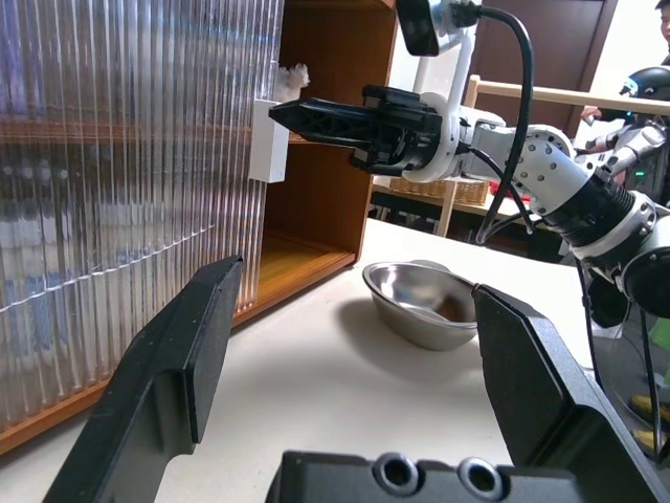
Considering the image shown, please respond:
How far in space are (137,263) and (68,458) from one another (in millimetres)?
199

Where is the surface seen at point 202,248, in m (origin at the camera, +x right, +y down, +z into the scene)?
(-0.090, -0.003, 0.284)

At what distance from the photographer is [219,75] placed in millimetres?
254

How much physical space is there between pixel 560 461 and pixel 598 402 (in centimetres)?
1.3

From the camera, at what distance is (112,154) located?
0.208m

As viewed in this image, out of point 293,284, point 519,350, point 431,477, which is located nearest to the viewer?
point 431,477

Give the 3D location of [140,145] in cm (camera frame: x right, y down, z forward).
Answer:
(-10.3, -5.8, 22.0)

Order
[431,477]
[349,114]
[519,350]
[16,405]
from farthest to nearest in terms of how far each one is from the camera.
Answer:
[349,114], [16,405], [519,350], [431,477]

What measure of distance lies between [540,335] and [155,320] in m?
0.073

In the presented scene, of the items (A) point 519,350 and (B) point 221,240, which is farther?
(B) point 221,240

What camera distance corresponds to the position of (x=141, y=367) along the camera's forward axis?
2.62 inches

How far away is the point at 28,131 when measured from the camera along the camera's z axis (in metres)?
0.172

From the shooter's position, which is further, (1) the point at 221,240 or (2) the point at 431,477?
(1) the point at 221,240

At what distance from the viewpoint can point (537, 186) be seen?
1.055 feet

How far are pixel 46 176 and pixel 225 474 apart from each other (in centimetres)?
17.5

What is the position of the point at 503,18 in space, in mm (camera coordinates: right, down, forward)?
(100, -140, 244)

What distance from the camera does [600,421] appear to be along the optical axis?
65mm

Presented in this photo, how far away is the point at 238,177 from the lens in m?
0.294

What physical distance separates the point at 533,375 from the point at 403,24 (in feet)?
0.828

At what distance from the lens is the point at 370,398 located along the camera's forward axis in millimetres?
304

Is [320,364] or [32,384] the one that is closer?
[32,384]

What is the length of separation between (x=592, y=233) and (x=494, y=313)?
10.96 inches

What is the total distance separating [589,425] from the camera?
0.219 feet
